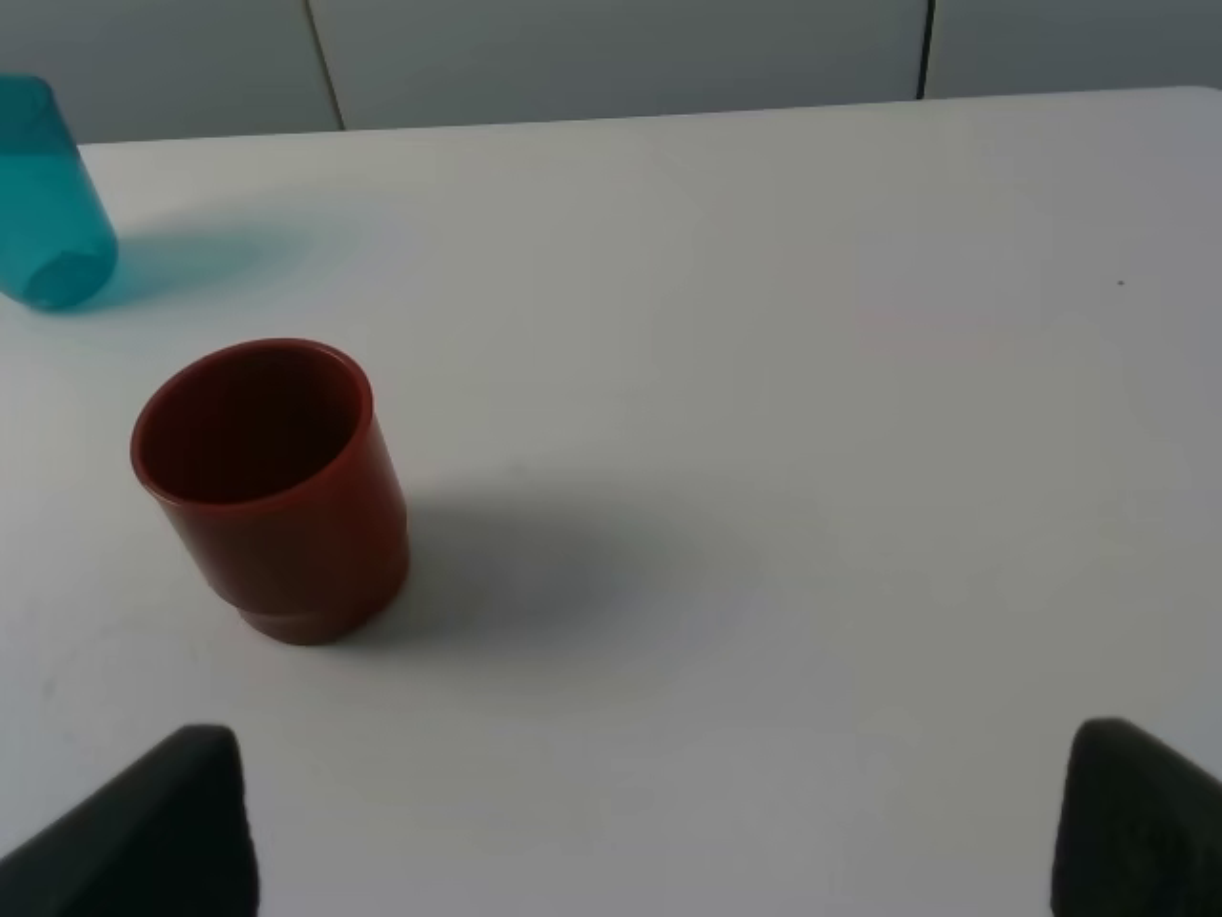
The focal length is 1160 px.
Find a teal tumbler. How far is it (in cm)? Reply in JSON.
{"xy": [48, 191], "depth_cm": 48.6}
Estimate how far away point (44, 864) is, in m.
0.090
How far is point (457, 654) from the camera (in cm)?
37.4
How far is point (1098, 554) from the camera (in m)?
0.388
